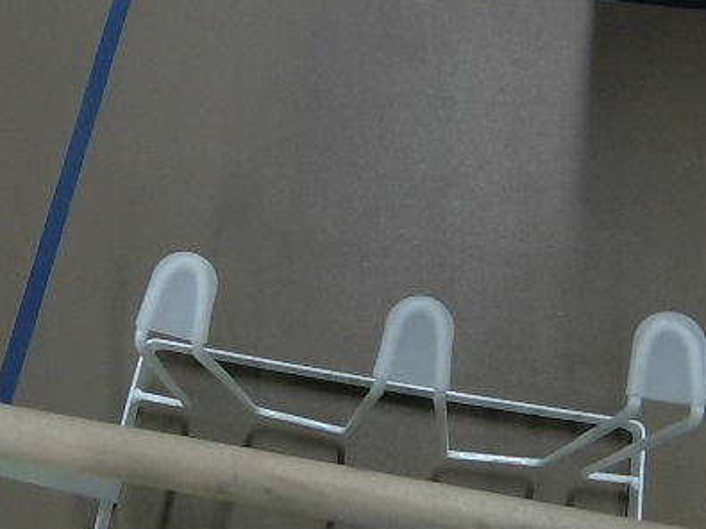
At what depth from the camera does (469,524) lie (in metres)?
0.191

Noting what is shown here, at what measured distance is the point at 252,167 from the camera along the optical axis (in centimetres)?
42.1

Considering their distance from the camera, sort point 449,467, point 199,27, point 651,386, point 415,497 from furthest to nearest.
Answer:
point 199,27, point 449,467, point 651,386, point 415,497

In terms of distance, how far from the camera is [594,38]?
0.446 meters

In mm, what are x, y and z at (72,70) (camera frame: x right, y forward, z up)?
(-149, 442, 102)

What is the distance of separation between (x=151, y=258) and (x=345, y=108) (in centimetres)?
12.6

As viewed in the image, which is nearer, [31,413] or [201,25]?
[31,413]

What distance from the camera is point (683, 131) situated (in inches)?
16.78

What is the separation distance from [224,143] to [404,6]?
0.406 feet

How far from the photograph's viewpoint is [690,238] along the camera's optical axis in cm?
40.6

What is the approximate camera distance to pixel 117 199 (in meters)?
0.416

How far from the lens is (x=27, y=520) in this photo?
0.359 meters

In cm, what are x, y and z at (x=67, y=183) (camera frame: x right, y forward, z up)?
(-14.5, 41.9, 4.1)

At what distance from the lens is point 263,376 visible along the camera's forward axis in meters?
0.380

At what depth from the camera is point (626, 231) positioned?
407 millimetres

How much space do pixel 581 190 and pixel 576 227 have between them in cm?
2.0

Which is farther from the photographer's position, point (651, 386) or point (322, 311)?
point (322, 311)

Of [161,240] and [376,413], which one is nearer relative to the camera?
[376,413]

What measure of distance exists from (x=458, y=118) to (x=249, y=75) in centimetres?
11.1

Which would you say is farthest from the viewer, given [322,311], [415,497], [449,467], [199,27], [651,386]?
[199,27]

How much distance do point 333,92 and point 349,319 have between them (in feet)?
0.406

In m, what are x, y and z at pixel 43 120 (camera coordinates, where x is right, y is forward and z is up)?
(-0.161, 0.432, 0.075)

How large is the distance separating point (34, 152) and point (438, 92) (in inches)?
8.27
